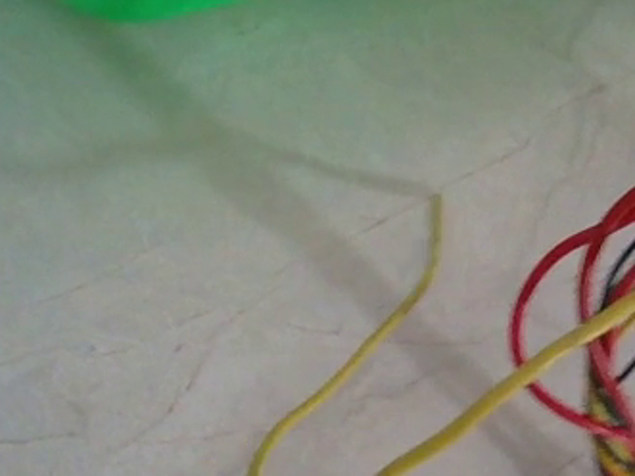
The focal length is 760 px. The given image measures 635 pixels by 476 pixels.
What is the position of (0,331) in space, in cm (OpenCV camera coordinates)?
(-9.4, 2.9, 23.9)

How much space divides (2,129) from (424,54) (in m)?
0.14

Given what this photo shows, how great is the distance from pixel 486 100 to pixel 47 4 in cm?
15.0

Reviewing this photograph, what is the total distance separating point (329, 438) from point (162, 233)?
84 mm

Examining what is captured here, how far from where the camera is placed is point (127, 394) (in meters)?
0.23

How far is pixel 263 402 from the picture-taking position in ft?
0.77

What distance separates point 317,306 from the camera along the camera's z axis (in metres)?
0.24

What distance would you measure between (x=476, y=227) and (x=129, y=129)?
0.12 metres

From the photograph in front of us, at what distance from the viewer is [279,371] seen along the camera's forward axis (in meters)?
0.24

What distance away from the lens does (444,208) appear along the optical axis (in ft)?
0.83

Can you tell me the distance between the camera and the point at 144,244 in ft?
0.81

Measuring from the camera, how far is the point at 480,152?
25.8 centimetres

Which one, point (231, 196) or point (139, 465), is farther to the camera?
point (231, 196)

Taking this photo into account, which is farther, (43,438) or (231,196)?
(231,196)

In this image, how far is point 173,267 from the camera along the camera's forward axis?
0.24m

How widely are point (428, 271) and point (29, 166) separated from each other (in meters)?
0.13

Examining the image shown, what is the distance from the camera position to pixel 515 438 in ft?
0.76

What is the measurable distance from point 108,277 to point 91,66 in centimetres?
7.1

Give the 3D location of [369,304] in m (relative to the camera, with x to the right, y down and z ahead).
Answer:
(0.017, 0.022, 0.243)

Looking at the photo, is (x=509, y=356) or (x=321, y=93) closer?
(x=509, y=356)

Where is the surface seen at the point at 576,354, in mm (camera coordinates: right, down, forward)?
(86, 38, 240)
